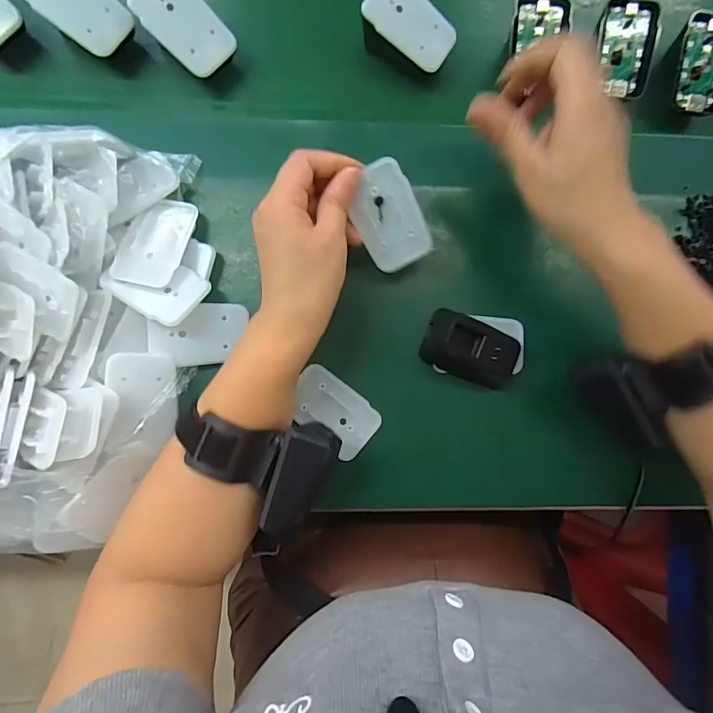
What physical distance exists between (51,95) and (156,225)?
177 millimetres

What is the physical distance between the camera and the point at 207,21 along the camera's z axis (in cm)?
32.4

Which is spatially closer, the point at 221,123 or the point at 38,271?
the point at 38,271

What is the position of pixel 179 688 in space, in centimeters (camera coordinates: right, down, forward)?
(-8.4, 15.7, 22.2)

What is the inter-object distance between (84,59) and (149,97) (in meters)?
0.049

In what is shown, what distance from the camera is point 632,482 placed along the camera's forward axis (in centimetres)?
32.6

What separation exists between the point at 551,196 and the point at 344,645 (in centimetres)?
27.2

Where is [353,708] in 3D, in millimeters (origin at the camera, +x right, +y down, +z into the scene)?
(-1, 154, 200)

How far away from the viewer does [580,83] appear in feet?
0.766

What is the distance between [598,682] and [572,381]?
6.84 inches

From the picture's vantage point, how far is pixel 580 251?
257mm

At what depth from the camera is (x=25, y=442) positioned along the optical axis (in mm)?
281

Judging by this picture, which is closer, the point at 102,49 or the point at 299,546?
the point at 102,49

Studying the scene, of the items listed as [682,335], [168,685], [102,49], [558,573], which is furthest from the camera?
[558,573]

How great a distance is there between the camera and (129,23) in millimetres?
337

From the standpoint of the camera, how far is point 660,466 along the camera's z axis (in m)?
0.309

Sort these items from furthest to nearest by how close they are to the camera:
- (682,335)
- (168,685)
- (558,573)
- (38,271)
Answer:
(558,573) → (38,271) → (682,335) → (168,685)

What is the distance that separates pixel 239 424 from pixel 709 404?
0.923 ft

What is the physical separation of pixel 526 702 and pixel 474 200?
38.2cm

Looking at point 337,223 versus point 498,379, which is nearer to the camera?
point 337,223

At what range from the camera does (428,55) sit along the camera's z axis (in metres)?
0.327

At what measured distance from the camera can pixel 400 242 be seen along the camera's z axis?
0.311 meters

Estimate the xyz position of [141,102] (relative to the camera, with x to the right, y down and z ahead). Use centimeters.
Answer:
(-18.2, -21.7, 38.7)
